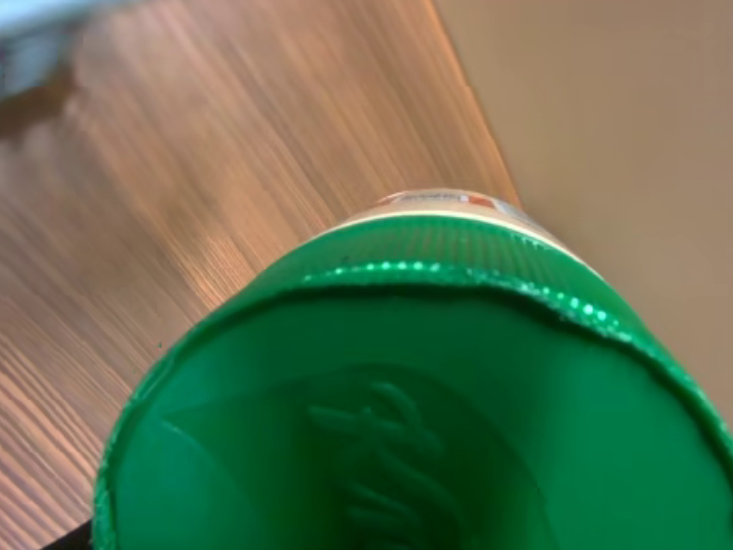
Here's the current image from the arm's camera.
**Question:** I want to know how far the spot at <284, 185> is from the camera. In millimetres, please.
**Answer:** ~497 mm

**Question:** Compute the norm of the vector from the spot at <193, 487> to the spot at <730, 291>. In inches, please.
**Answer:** ~23.6 in

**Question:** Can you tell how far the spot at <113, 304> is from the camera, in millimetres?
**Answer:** ~425 mm

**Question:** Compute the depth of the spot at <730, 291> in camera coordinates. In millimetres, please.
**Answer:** ~513 mm

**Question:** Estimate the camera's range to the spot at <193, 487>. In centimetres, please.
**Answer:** ~6.6 cm

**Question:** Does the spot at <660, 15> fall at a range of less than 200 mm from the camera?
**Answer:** no

